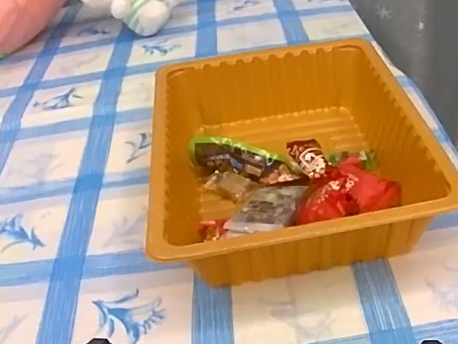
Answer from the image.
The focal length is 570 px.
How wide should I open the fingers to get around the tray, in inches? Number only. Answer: 8.6
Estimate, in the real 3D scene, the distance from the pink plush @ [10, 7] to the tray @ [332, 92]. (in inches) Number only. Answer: 19.0
